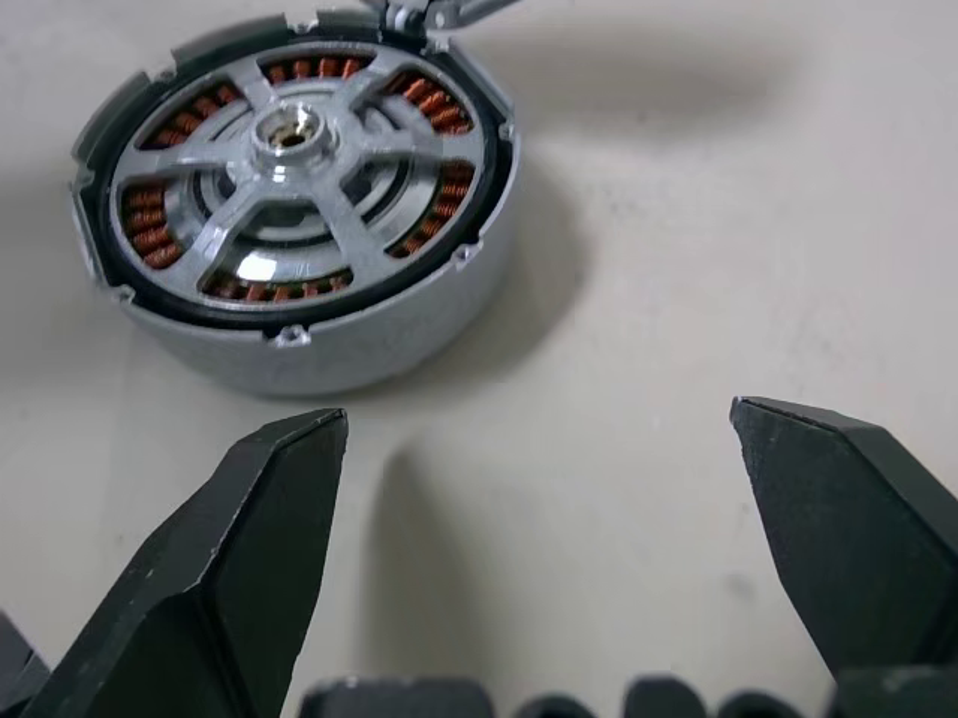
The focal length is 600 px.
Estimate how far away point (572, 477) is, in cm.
11.7
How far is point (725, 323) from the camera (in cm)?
13.4
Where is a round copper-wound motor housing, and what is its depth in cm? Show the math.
Location: (294, 198)
Edges: (75, 204), (512, 204)
Span in the image = 512 − 75 = 437 px
Actual span ≈ 8.9 cm
Depth = focal length × actual span ÷ span in the image = 600 × 8.9 ÷ 437 = 12.2 cm
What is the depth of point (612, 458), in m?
0.119
